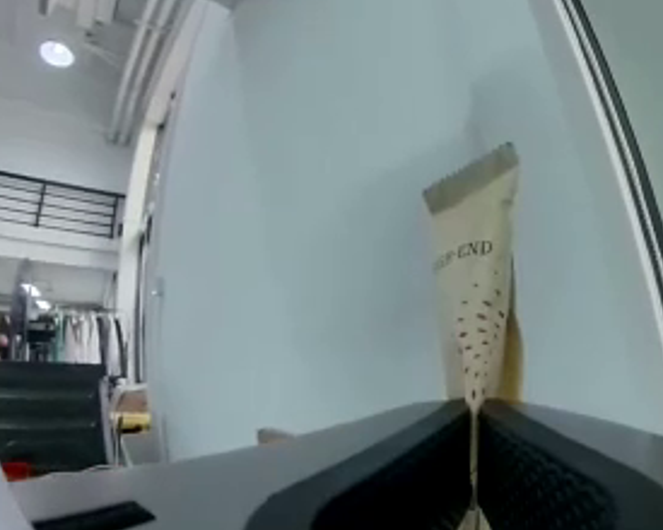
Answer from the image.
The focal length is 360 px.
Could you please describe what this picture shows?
A dark gripper holds a narrow beige packet upright in front of a pale wall, with a railing and hanging clothes in the background on the left.
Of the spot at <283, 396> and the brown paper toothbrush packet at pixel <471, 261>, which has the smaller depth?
The brown paper toothbrush packet at pixel <471, 261> is closest.
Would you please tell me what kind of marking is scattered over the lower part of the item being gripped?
Small dark specks
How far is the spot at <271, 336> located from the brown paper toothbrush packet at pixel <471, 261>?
My estimate is 71.3 cm.
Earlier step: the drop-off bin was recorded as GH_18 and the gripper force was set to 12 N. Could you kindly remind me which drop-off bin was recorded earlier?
GH_18
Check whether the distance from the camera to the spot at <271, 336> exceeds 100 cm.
no
